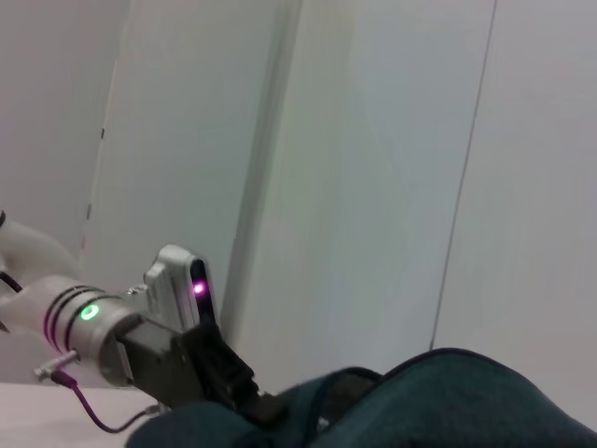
Operator: distance camera the spot at pixel (509, 63)
Use cm.
Robot: ~66 cm
Operator: The spot at pixel (259, 144) and the spot at pixel (307, 263): which is further from the camera?
Robot: the spot at pixel (259, 144)
Operator: What's the depth to the spot at pixel (352, 301) in cm?
Robot: ~88 cm
Operator: So how far away from us is the spot at pixel (98, 31) in this picture in cm?
Robot: ~140 cm
Operator: what depth is the spot at pixel (77, 234) at
Use cm.
Robot: ~146 cm
